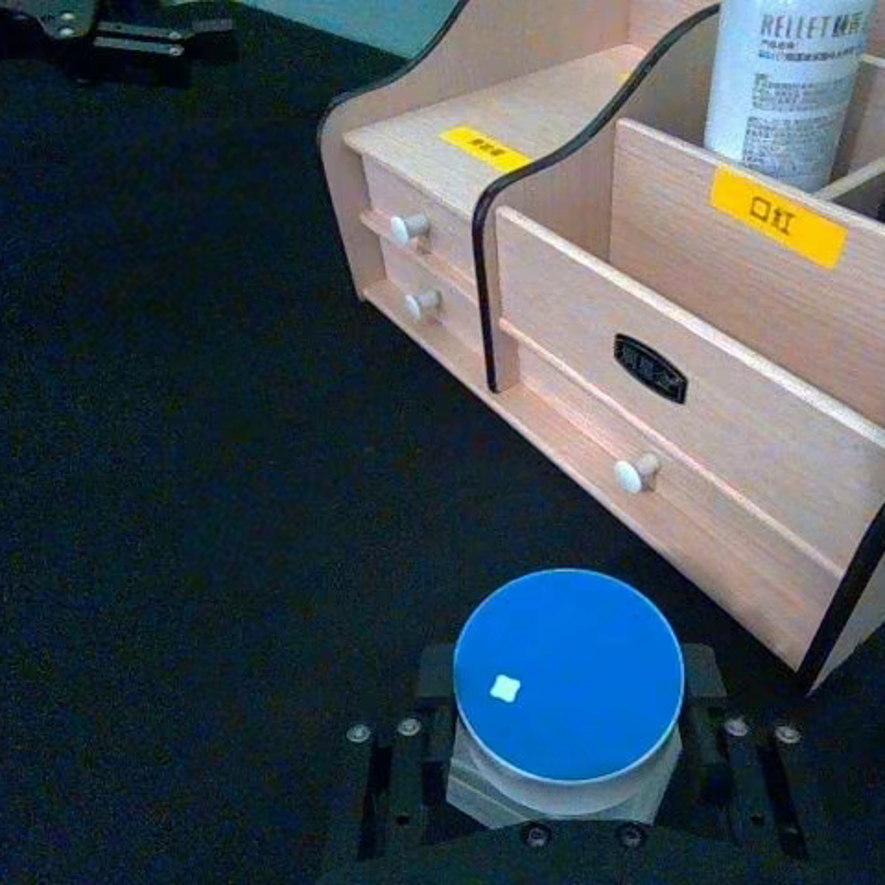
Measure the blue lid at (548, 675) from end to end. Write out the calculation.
Actual size ≈ 4.5 cm
Edge pixels: (454, 675), (683, 675)
Apparent size = 683 - 454 = 229 px
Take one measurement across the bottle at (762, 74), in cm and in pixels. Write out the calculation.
Actual size ≈ 4.3 cm
Edge pixels: (715, 62), (850, 98)
Apparent size = √((850 - 715)² + (98 - 62)²) = 140 px
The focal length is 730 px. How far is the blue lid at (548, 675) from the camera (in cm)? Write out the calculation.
Depth = focal length × actual size / apparent size = 730 × 4.5 / 229 = 14.3 cm
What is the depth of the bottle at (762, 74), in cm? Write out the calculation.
Depth = focal length × actual size / apparent size = 730 × 4.3 / 140 = 22.4 cm
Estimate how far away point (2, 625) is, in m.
0.246
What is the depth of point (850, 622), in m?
0.187
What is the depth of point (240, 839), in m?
0.197
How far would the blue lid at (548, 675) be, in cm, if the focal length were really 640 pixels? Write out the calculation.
Depth = focal length × actual size / apparent size = 640 × 4.5 / 229 = 12.6 cm
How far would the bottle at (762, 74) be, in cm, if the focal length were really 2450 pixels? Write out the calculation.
Depth = focal length × actual size / apparent size = 2450 × 4.3 / 140 = 75.2 cm
